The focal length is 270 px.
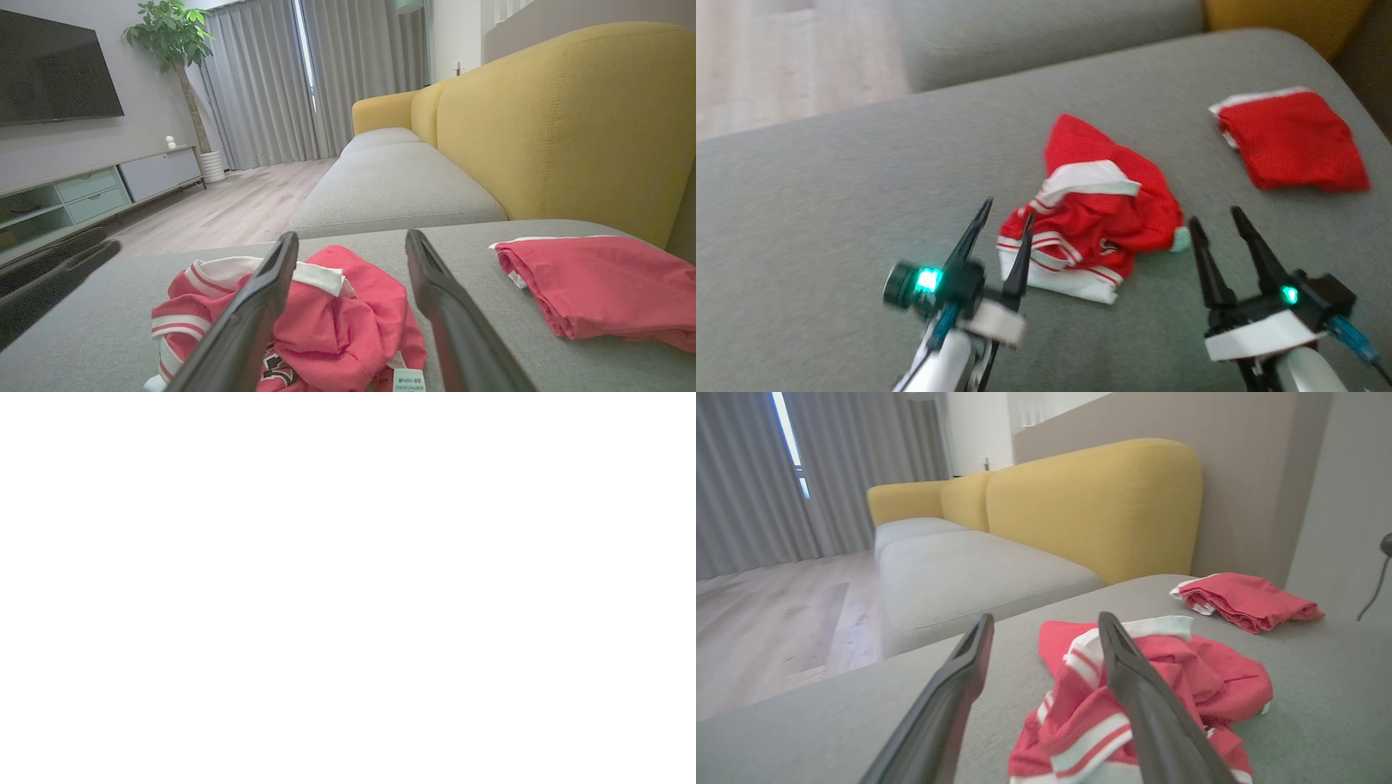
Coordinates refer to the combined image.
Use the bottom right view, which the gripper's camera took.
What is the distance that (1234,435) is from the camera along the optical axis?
694mm

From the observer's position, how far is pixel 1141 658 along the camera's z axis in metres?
0.081

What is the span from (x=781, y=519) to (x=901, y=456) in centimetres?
140.2

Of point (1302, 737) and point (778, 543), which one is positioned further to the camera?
point (778, 543)

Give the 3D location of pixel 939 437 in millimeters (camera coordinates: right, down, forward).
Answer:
(-1257, -1947, 3132)

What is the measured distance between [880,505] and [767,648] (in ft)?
5.354

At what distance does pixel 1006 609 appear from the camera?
0.597m

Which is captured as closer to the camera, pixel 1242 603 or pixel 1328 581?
pixel 1242 603

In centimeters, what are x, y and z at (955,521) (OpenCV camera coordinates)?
(-72.6, -64.1, 216.1)

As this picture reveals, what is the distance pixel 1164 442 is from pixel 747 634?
1980 mm

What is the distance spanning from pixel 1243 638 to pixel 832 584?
241.1 centimetres

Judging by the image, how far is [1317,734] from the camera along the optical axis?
20.8 centimetres

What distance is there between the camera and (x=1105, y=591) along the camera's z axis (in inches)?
20.90

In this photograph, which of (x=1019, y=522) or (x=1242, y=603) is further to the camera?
(x=1019, y=522)

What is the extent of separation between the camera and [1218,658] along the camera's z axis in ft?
0.740

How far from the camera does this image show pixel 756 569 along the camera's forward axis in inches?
101.96

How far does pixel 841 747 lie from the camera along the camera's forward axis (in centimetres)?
21.7
